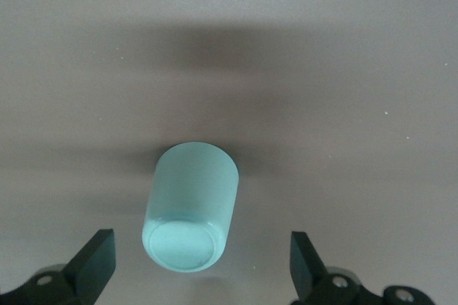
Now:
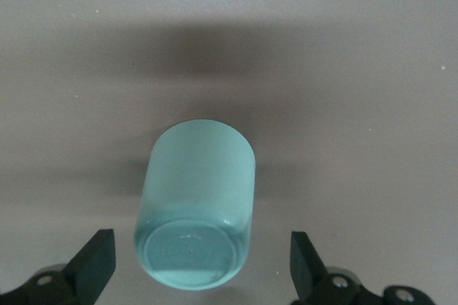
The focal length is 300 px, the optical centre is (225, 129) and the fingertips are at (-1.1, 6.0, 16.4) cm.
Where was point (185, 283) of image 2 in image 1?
[178, 266]
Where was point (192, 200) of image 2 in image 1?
[186, 207]
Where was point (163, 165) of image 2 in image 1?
[166, 179]
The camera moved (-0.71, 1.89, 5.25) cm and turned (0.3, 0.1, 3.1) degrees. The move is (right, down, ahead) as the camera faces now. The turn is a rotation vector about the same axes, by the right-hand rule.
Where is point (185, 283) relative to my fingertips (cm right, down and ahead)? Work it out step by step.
Match in image 1: (178, 266)
Lens distortion: small, but the point shifts too little to triangulate reliably
Estimated depth ≈ 14.6 cm
Right of the camera = (x - centre x) · depth / focal length = (185 - 225) · 14.6 / 300 = -1.9 cm
Down from the camera = (y - centre y) · depth / focal length = (283 - 129) · 14.6 / 300 = 7.5 cm
Offset = (right, down, depth) - fingertips = (-1.9, 7.5, 14.6) - (-1.1, 6.0, 16.4) = (-0.8, 1.5, -1.8) cm
Would closing now pinch that exact spot? maybe
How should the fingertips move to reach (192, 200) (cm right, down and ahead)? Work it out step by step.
Match in image 1: (186, 207)
Lens distortion: small
With the camera's turn undone = (186, 207) rotated by (-0.3, -0.1, -3.1) degrees = (190, 211)
Parallax in y = 211 - 200 = 11 px
Pixels from centre = 211 - 129 = 82 px
Depth = (focal length · move down - pixels from centre · move ahead) / parallax = (300 · 1.89 - 82 · 5.25) / 11 = (567 - 430.5) / 11 = 136.5 / 11 = 12.4 cm
Right of the camera = (x - centre x) · depth / focal length = (192 - 225) · 12.4 / 300 = -1.4 cm
Down from the camera = (y - centre y) · depth / focal length = (200 - 129) · 12.4 / 300 = 2.9 cm
Offset = (right, down, depth) - fingertips = (-1.4, 2.9, 12.4) - (-1.1, 6.0, 16.4) = (-0.3, -3.1, -4.0) cm
Would closing now pinch that exact spot? no
